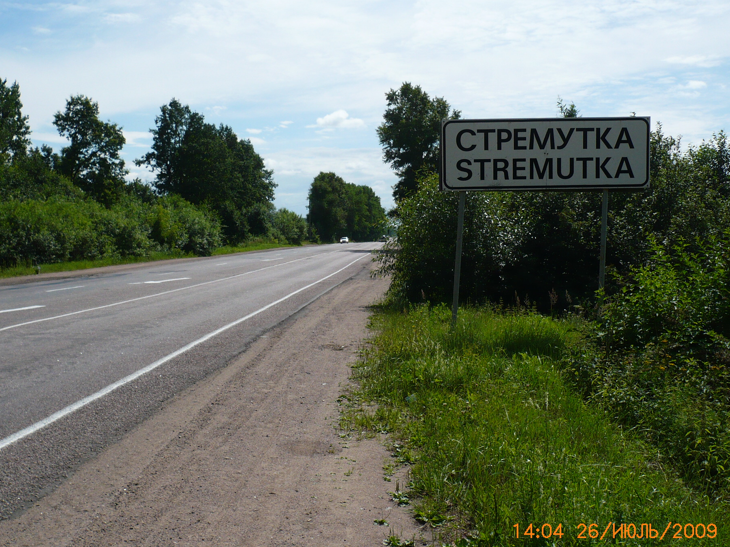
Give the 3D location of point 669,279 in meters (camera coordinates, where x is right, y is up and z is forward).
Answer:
(3.55, -0.07, 6.55)

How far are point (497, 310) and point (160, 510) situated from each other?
27.9 ft

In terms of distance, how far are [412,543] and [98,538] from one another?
70.7 inches

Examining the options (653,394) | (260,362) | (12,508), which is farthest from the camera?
(260,362)

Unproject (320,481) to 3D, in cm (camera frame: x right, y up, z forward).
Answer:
(-32, -149, 395)

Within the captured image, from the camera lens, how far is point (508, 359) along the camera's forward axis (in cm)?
698

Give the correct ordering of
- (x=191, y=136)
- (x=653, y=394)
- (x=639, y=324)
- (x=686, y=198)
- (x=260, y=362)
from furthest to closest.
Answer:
1. (x=191, y=136)
2. (x=686, y=198)
3. (x=260, y=362)
4. (x=639, y=324)
5. (x=653, y=394)

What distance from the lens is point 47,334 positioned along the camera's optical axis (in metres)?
9.29

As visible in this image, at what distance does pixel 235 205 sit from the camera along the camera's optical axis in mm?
68913

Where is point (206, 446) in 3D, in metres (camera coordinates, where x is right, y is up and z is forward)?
(-1.30, -1.43, 4.53)

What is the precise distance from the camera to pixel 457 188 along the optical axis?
26.9 feet

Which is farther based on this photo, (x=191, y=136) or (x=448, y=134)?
(x=191, y=136)

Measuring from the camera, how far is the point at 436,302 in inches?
490

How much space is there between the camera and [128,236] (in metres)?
34.8

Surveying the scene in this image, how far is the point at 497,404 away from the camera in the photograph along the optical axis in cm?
519

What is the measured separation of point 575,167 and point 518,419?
4.59 metres

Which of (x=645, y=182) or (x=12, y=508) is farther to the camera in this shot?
(x=645, y=182)

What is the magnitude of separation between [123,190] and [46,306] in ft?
196

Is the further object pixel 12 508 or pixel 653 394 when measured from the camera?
pixel 653 394

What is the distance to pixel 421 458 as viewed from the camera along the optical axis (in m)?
4.20

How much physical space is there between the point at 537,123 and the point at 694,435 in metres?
4.94

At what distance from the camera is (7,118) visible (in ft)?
226

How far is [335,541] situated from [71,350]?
6.41 metres
